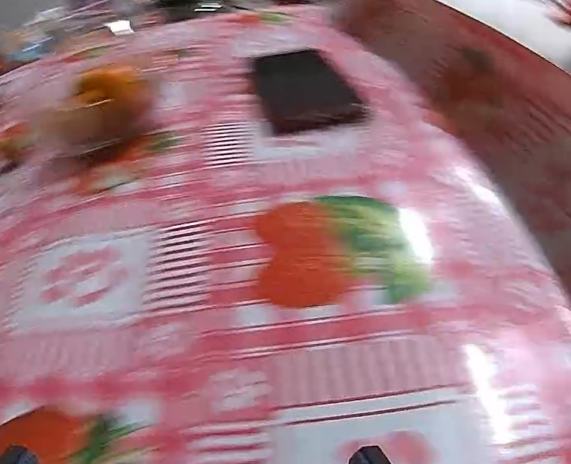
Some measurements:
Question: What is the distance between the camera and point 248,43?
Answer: 51.1 cm

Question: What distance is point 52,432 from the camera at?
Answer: 15.0 cm

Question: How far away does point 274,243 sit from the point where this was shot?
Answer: 22.5 cm

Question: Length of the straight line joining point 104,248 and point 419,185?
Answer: 17.3 cm

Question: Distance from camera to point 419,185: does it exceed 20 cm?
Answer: Yes

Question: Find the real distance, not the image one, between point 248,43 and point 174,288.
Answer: 38.9 cm

